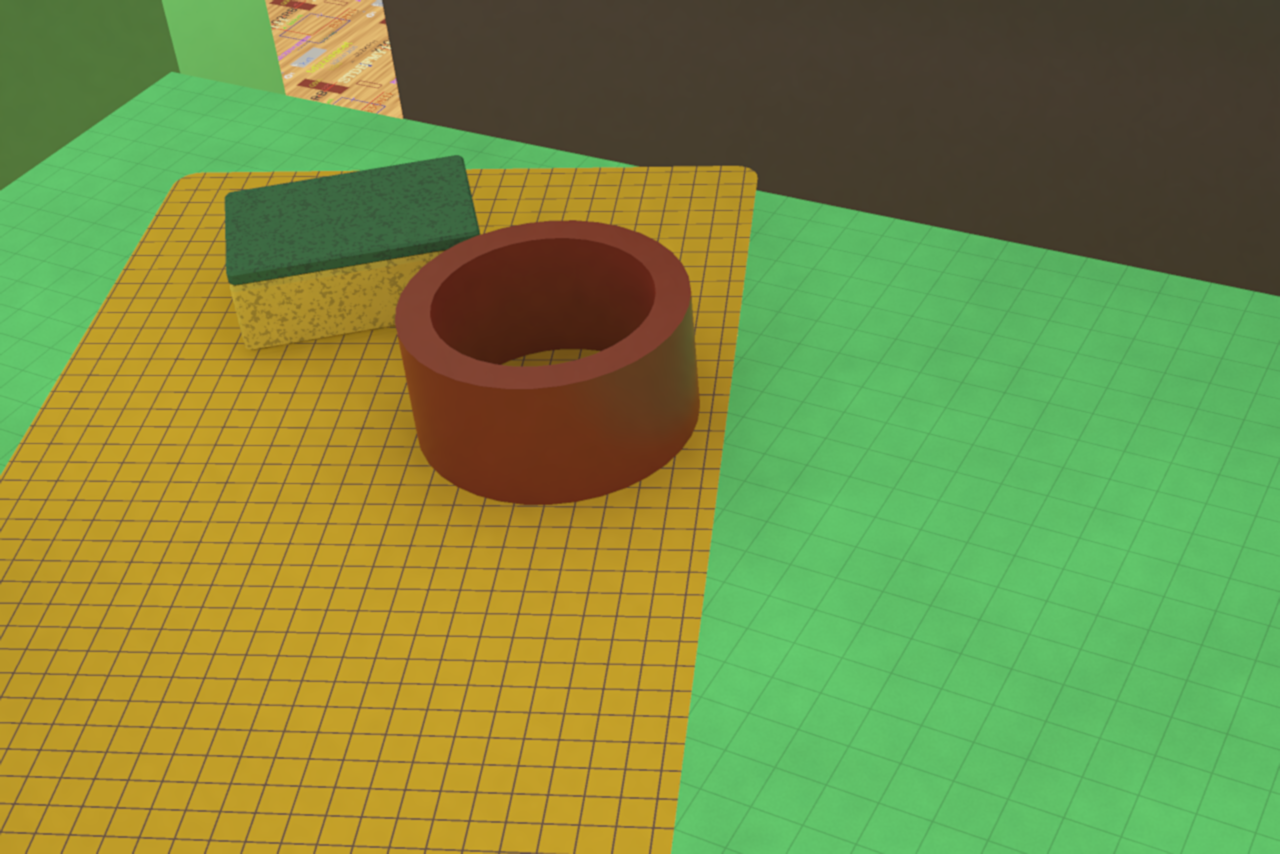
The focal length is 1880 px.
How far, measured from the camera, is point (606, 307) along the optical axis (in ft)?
2.200

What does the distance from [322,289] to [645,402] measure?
0.150m

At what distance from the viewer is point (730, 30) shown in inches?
37.30

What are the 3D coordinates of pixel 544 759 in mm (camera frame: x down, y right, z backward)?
(94, -27, -531)

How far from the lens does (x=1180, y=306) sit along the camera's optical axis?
26.69 inches

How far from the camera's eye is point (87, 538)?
0.625 meters

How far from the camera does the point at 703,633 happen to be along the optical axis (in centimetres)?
56.6

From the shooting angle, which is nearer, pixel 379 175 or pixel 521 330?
pixel 521 330

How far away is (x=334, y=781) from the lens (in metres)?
0.531

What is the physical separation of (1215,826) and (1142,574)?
3.84 inches

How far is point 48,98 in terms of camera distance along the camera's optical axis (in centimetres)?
216.2

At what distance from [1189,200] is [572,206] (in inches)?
12.05

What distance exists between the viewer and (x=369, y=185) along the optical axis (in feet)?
2.369

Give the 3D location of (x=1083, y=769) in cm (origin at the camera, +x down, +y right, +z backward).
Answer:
(9.3, 12.1, -51.3)

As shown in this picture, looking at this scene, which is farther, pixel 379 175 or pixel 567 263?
pixel 379 175

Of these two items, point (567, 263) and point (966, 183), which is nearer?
point (567, 263)

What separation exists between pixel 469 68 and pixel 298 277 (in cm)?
38.9
